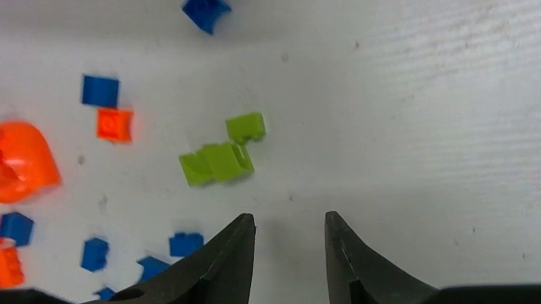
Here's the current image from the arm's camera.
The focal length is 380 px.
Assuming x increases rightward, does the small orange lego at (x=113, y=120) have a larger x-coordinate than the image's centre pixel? No.
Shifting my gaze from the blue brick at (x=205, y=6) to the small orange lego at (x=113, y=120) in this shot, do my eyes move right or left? Left.
